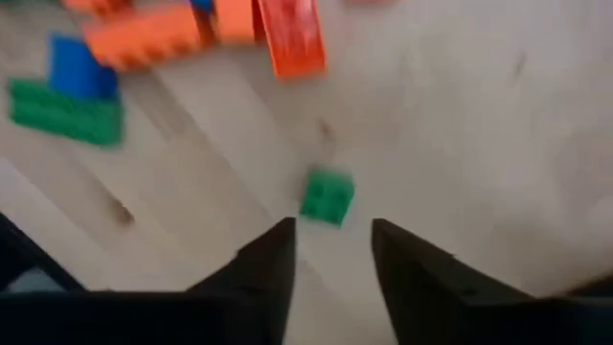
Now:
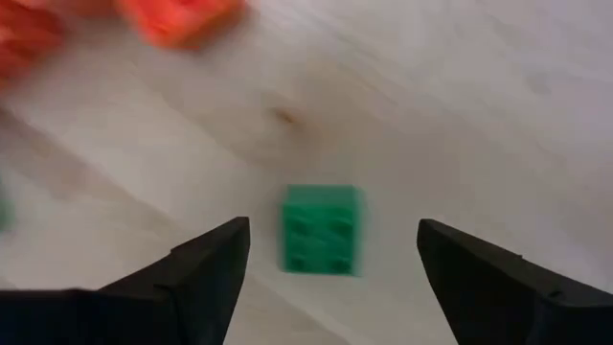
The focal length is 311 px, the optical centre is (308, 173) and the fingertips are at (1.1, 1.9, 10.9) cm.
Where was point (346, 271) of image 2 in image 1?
[337, 222]
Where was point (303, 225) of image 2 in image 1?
[318, 192]
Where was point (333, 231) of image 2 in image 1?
[335, 197]
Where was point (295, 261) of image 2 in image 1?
[311, 210]
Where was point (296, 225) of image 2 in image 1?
[315, 191]
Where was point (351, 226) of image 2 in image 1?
[345, 196]
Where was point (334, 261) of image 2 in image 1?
[332, 215]
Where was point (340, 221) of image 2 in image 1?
[343, 191]
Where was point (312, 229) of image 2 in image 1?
[323, 194]
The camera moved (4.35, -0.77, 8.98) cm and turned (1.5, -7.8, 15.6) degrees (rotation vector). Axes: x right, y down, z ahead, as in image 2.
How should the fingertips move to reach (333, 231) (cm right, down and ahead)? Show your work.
Match in image 1: (335, 197)
Lens distortion: small
Without the rotation = (335, 197) rotated by (-1.5, 7.8, -15.6) degrees = (385, 192)
Disparity in x = 385 − 333 = 52 px
Pixels from centre = 385 − 308 = 77 px
Depth = (focal length × move right − pixels from centre × move ahead) / disparity = (311 × 4.35 − 77 × 8.98) / 52 = (1352.85 − 691.46) / 52 = 661.39 / 52 = 12.7 cm
Right of the camera = (x − centre x) × depth / focal length = (333 − 308) × 12.7 / 311 = 1.0 cm
Down from the camera = (y − centre y) × depth / focal length = (231 − 173) × 12.7 / 311 = 2.4 cm
From the fingertips = (right, down, depth) − fingertips = (1.0, 2.4, 12.7) − (1.1, 1.9, 10.9) = (-0.1, 0.5, 1.8) cm
Would closing now pinch that exact spot? maybe
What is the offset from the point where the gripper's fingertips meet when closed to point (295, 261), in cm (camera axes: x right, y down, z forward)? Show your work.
Match in image 1: (311, 210)
Lens distortion: small
Without the rotation = (311, 210) rotated by (-1.5, 7.8, -15.6) degrees = (364, 211)
Disparity in x = 364 − 295 = 69 px
Pixels from centre = 364 − 308 = 56 px
Depth = (focal length × move right − pixels from centre × move ahead) / disparity = (311 × 4.35 − 56 × 8.98) / 69 = (1352.85 − 502.88) / 69 = 849.97 / 69 = 12.3 cm
Right of the camera = (x − centre x) × depth / focal length = (295 − 308) × 12.3 / 311 = -0.5 cm
Down from the camera = (y − centre y) × depth / focal length = (261 − 173) × 12.3 / 311 = 3.5 cm
From the fingertips = (right, down, depth) − fingertips = (-0.5, 3.5, 12.3) − (1.1, 1.9, 10.9) = (-1.6, 1.6, 1.4) cm
Would closing now pinch that exact spot? no
